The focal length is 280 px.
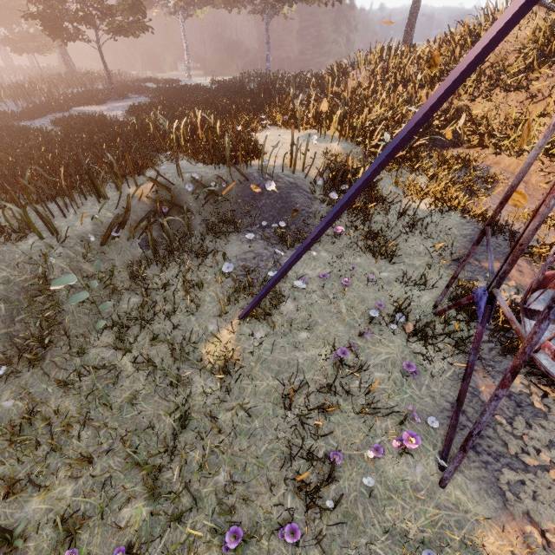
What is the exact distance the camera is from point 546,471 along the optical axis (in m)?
3.54

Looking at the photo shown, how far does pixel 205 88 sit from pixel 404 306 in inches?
978

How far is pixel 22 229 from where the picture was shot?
5.89 meters

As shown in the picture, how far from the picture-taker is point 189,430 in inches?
152

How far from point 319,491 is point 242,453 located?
104 centimetres

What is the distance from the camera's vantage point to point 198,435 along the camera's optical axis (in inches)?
150

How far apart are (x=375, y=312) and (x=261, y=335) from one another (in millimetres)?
2106

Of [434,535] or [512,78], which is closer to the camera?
[434,535]

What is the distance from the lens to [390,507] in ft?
10.4

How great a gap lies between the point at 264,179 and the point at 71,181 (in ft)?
17.8

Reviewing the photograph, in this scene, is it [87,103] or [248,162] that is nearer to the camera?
[248,162]

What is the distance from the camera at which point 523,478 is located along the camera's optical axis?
3.39 m

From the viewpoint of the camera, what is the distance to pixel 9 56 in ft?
137

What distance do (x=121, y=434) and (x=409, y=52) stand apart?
21.2 meters

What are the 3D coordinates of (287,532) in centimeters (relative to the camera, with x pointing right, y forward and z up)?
(10, 280, -257)

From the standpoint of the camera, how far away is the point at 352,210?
756 centimetres

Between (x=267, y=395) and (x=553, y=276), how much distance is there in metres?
5.38

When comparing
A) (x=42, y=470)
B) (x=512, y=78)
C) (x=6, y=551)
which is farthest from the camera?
(x=512, y=78)

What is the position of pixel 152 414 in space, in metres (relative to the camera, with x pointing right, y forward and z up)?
(-1.82, 4.04, -1.99)

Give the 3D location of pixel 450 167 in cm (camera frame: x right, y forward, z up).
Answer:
(621, 996, 394)

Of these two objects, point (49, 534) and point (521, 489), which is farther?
point (521, 489)

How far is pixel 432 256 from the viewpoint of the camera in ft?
21.4

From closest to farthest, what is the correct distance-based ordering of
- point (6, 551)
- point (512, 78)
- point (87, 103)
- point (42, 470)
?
point (6, 551) < point (42, 470) < point (512, 78) < point (87, 103)
